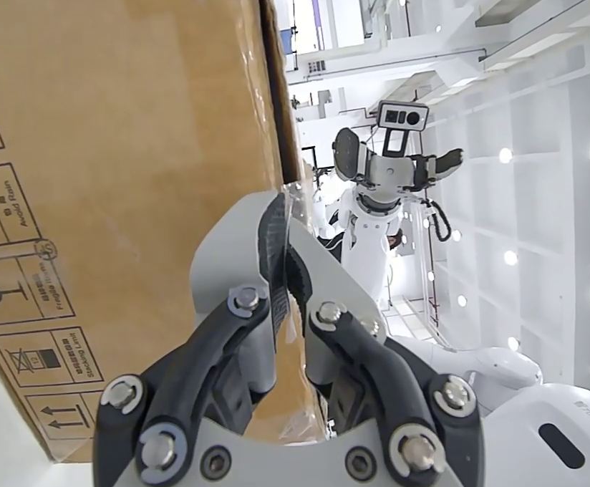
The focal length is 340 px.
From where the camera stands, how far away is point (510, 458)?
0.433 meters

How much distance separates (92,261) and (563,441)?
55.1 centimetres

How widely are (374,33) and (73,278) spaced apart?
8525mm

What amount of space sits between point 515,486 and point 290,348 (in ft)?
1.439

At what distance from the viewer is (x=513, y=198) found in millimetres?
6621

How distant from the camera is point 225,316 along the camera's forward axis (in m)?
0.087

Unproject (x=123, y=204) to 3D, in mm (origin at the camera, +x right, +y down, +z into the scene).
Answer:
(-69, -16, 136)

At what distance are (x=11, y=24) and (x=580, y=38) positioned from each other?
714.4 centimetres

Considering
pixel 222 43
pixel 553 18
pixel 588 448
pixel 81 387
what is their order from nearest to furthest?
pixel 222 43, pixel 81 387, pixel 588 448, pixel 553 18

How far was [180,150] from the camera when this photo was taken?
12.8cm

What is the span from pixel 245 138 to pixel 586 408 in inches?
22.17

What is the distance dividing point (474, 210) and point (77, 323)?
8666 mm

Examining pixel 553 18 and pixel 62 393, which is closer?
pixel 62 393

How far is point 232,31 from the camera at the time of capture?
0.114 metres

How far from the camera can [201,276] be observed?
94 millimetres

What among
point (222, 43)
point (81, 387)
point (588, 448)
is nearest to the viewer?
point (222, 43)

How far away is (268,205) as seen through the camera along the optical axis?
4.15 inches

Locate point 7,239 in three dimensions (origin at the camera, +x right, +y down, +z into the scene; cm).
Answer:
(-12.3, -0.1, 14.0)

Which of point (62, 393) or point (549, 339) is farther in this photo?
point (549, 339)

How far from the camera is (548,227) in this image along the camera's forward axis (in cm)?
603.9

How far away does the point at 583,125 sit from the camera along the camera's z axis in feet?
16.915

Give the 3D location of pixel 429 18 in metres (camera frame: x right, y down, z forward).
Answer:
(2.824, -4.678, 6.829)
